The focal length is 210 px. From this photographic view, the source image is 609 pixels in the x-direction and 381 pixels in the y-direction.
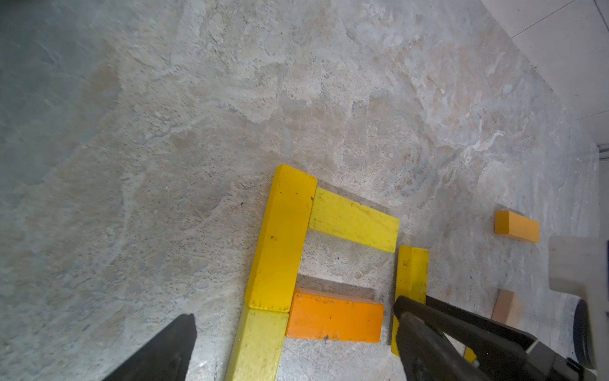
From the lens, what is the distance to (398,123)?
211 millimetres

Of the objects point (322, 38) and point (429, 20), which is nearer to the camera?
point (322, 38)

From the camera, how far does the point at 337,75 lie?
0.182 m

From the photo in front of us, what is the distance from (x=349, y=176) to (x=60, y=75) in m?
0.186

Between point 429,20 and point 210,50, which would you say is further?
point 429,20

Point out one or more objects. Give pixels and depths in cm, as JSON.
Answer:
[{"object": "paler yellow bar", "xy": [354, 219], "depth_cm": 16.5}, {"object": "orange bar", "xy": [334, 318], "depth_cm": 15.3}]

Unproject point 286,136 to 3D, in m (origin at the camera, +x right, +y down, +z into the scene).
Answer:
(-0.007, -0.045, 0.159)

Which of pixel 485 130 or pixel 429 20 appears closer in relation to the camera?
pixel 429 20

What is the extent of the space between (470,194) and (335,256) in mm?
206

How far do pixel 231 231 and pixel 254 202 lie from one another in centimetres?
2.3

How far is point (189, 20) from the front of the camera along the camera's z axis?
0.134 meters

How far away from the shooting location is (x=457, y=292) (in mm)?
237

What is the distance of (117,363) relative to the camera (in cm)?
11.1

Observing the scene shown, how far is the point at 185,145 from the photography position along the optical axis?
130mm

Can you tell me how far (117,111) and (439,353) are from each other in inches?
6.97

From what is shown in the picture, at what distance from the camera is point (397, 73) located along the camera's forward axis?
215 mm

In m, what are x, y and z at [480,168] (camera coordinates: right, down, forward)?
(0.237, -0.038, 0.272)

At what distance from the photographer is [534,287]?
0.317m
